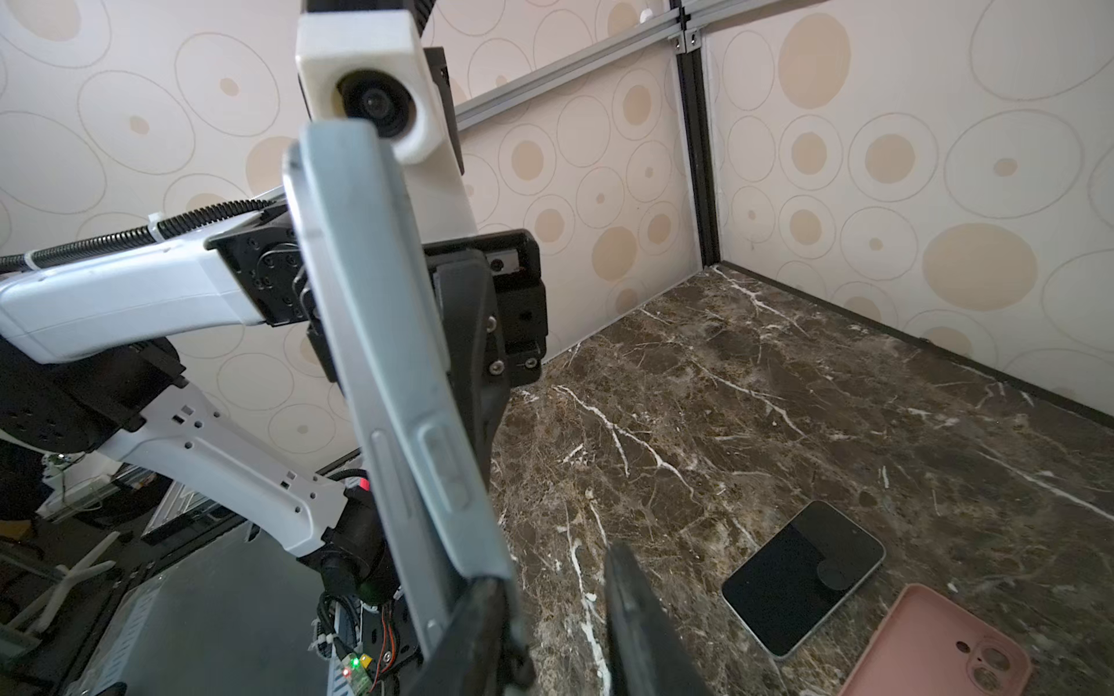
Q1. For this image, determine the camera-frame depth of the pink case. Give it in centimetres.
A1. It's roughly 31 centimetres from the lens.

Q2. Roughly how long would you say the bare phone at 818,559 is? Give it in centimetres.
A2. Best guess, 15 centimetres.

